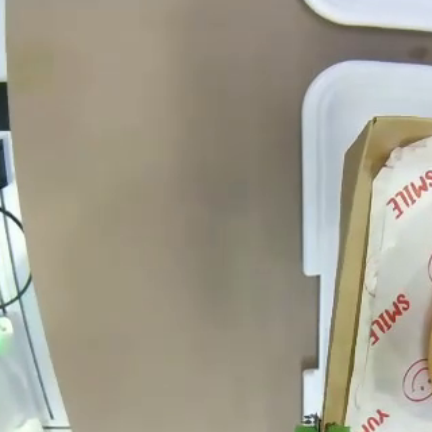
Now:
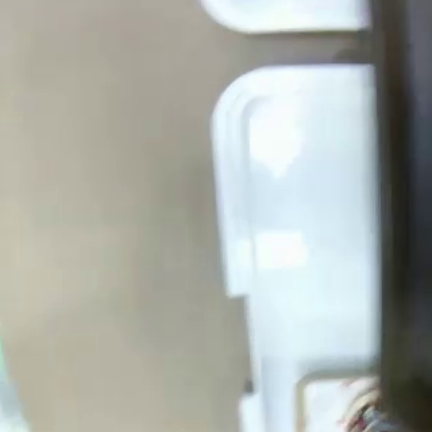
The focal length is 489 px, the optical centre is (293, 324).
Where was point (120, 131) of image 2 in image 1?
[194, 113]
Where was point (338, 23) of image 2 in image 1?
[421, 29]
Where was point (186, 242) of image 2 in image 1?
[258, 226]
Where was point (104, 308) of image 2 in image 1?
[165, 292]
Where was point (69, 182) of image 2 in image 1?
[133, 163]
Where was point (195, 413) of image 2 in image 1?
[251, 394]
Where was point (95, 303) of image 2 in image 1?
[154, 287]
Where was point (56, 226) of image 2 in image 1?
[115, 208]
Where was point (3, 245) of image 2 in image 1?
[50, 227]
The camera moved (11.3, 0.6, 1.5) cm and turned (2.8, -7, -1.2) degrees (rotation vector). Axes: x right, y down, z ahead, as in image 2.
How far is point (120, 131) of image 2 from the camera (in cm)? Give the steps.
Same point in image 1: (194, 113)
Lens distortion: too large to triangulate
Estimated depth ≈ 36.9 cm
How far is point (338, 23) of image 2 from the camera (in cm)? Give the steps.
Same point in image 1: (421, 29)
Lens distortion: too large to triangulate
Estimated depth ≈ 31.0 cm
